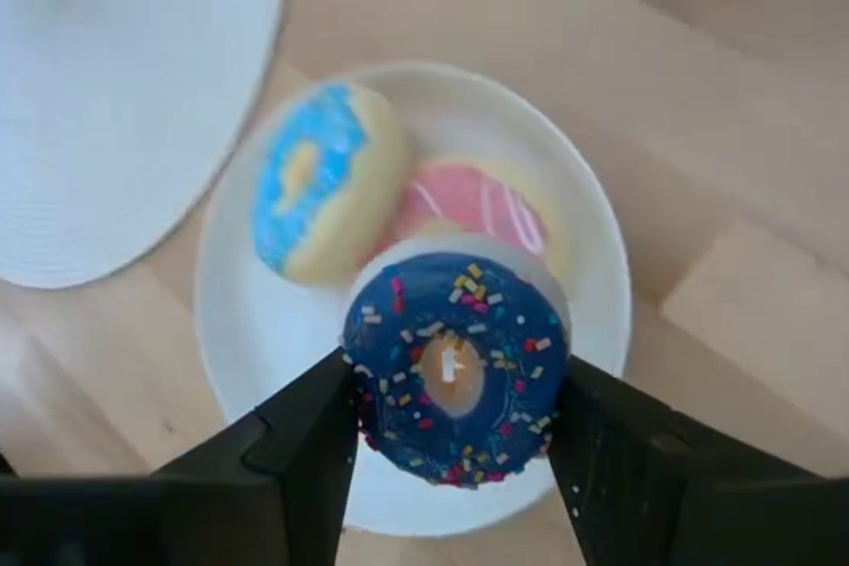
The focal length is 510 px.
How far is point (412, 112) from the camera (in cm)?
21.6
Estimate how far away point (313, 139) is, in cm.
20.0
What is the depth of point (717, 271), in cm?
18.5
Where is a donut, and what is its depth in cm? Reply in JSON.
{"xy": [334, 175], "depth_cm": 17.9}
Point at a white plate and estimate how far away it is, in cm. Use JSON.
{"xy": [266, 319], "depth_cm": 25.6}
